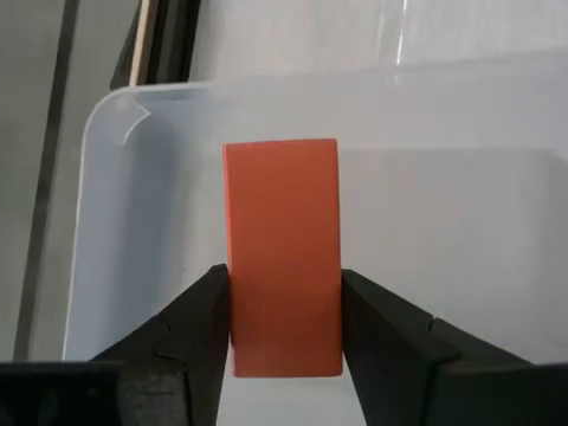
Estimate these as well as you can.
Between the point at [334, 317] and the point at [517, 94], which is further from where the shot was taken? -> The point at [517, 94] is further.
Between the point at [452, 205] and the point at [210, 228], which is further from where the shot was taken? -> The point at [210, 228] is further.
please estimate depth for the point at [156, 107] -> The point at [156, 107] sits about 0.151 m away.
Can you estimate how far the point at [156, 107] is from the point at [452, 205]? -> Estimated: 0.126 m.
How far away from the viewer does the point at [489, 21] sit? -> Close to 0.163 m.
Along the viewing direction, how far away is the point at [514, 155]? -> 0.156 m, roughly.
